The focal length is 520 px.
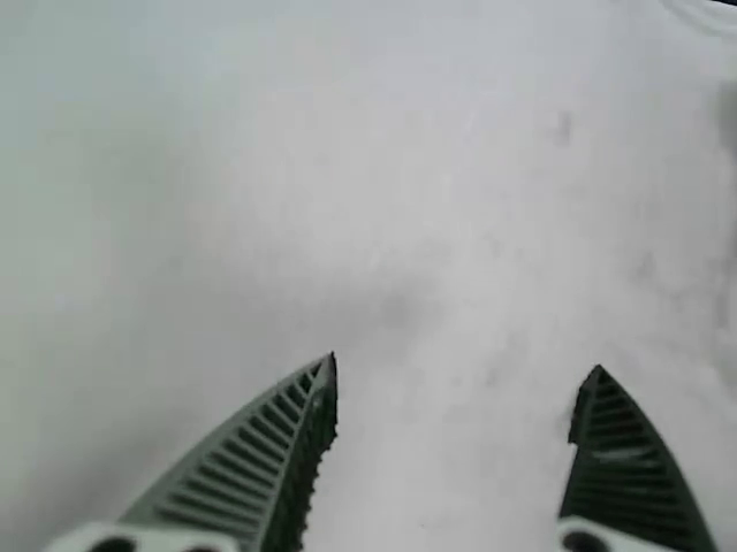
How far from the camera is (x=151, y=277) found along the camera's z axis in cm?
19.7

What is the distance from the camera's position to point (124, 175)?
21.3cm

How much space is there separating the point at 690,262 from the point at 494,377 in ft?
0.286

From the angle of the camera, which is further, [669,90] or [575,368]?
[669,90]

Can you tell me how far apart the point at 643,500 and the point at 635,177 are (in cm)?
15.8

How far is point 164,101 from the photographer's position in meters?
0.226

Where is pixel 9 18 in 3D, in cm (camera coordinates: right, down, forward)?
(-17.3, -12.5, 24.8)

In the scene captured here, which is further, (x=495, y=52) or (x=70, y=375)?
(x=495, y=52)

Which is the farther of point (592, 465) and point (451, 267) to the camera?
point (451, 267)

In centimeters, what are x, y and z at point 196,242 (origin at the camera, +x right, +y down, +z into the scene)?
(-6.7, -1.4, 20.2)

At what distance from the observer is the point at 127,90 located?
0.229 m

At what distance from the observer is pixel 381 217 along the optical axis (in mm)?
203

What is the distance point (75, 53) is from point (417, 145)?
16.3 centimetres

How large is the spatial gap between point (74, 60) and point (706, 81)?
0.279 metres

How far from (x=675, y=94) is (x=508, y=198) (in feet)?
0.293

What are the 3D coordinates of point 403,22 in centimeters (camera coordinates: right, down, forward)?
(1.6, -11.6, 23.8)

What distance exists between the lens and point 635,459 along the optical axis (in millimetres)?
91

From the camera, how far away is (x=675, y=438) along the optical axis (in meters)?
0.173

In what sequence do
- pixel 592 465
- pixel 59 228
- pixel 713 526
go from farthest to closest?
pixel 59 228
pixel 713 526
pixel 592 465

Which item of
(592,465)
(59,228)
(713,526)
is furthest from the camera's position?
(59,228)

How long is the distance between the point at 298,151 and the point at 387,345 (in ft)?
0.293

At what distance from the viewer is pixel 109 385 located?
18.3 centimetres

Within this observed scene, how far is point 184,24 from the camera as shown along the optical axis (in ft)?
0.792
